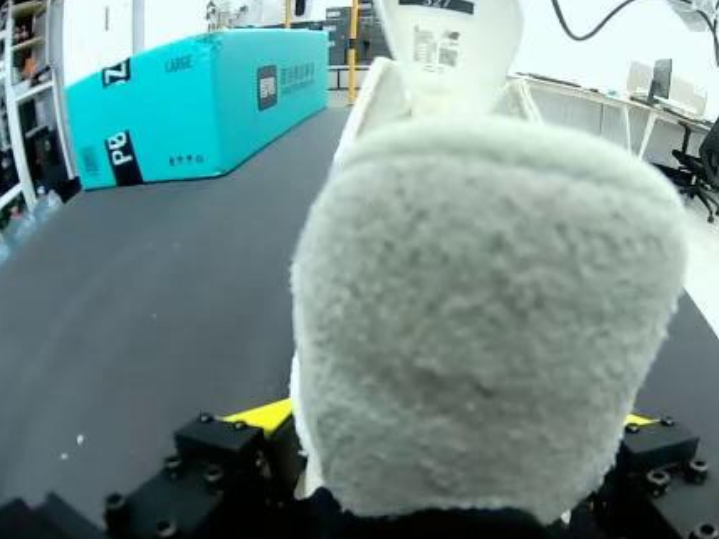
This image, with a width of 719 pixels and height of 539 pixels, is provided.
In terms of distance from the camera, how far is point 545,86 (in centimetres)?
207.3

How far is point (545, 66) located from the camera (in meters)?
2.378

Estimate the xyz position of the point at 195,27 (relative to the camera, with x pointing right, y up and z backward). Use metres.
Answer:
(-1.687, 2.227, -2.504)

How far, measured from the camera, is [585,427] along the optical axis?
0.041 m

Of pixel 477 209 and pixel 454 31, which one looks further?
pixel 454 31

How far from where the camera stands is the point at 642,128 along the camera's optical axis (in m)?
2.214

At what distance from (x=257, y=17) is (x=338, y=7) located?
0.784m

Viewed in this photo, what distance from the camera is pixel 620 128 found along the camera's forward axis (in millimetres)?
2416

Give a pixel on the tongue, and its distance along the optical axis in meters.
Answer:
(440, 26), 0.132 meters

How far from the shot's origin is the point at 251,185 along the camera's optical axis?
328 mm

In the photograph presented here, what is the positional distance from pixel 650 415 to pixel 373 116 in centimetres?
17.0

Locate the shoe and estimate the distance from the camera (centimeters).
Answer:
(484, 321), 4.0 centimeters

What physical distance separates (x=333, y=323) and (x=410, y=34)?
0.493ft

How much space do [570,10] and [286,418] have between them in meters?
3.437

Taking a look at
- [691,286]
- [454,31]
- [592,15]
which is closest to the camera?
[454,31]

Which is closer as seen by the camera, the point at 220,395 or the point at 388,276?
the point at 388,276

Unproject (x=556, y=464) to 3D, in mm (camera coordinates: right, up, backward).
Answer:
(29, -31, -43)

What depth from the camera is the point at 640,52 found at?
1.998m

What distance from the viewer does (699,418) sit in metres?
0.095
